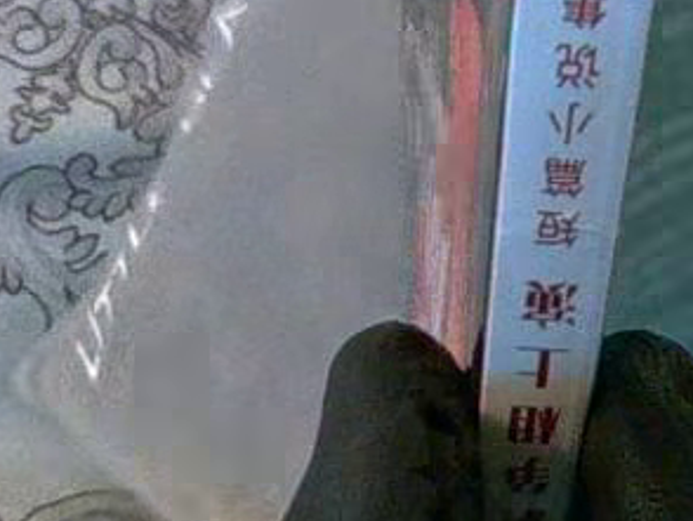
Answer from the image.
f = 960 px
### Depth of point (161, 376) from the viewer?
30.8 centimetres

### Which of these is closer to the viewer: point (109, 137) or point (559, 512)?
point (559, 512)

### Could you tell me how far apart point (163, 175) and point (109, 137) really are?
9.3 centimetres

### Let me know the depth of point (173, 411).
30.9 centimetres

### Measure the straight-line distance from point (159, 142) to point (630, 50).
33.8 centimetres

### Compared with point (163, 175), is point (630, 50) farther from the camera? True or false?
false

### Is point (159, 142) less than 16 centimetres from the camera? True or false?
false

